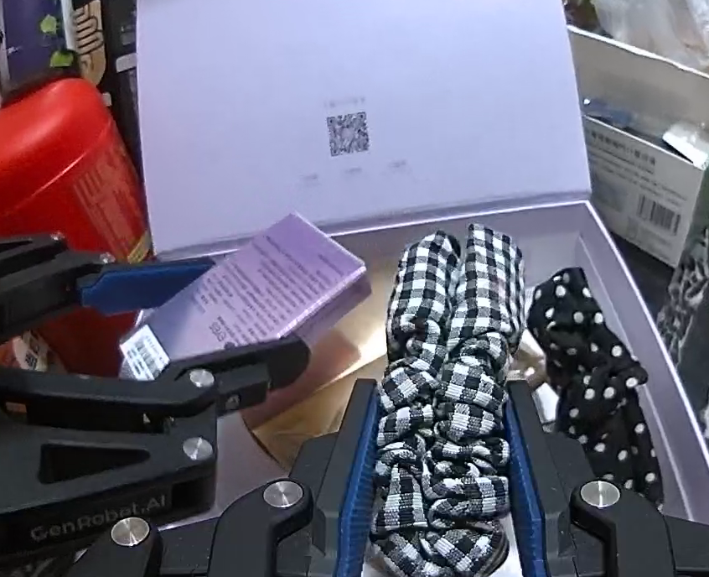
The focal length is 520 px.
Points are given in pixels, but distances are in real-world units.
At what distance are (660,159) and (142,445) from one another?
0.844 feet

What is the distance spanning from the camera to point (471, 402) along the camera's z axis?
0.103 metres

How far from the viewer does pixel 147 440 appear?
10.9cm

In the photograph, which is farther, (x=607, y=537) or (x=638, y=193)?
(x=638, y=193)

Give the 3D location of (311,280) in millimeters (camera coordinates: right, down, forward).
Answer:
(-15, -3, 181)

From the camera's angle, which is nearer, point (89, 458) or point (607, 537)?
point (607, 537)

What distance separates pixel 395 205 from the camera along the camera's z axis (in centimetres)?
23.7

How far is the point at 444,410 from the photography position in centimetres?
10.3

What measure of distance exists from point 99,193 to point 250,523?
20.4cm

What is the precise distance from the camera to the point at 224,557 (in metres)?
0.068

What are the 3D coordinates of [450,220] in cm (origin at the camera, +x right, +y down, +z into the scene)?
(4.4, -3.2, 23.5)

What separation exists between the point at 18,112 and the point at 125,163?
68mm

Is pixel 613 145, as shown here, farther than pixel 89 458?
Yes

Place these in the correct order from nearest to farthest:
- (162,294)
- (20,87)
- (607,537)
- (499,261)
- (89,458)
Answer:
(607,537)
(89,458)
(499,261)
(162,294)
(20,87)

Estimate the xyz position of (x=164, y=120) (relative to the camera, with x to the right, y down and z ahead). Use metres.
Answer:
(-0.101, -0.084, 0.246)

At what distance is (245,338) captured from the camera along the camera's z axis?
0.173 meters

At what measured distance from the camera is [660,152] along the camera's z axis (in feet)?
0.732

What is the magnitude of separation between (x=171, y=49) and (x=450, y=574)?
0.856ft

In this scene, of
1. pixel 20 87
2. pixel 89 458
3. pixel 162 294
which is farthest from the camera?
pixel 20 87

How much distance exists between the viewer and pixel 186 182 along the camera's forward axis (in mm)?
250

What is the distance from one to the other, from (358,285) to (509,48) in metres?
0.135

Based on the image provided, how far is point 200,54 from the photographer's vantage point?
237mm

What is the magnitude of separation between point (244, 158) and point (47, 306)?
0.122 m
